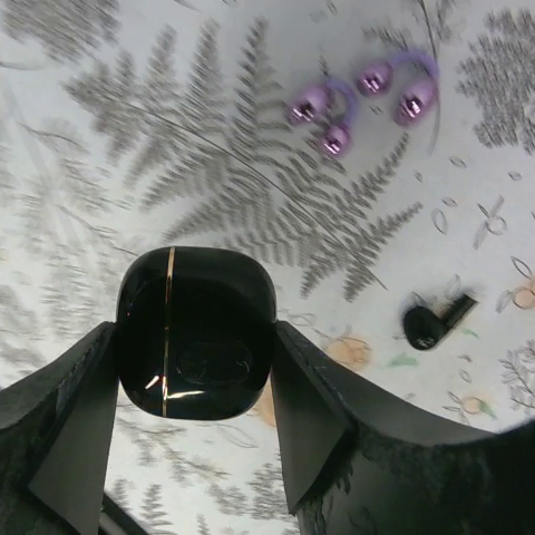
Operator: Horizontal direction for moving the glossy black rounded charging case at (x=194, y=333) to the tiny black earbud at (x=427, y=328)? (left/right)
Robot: Right
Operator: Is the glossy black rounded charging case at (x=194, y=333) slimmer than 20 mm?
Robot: Nope
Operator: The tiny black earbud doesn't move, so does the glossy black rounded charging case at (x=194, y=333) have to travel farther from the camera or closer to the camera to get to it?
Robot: Farther
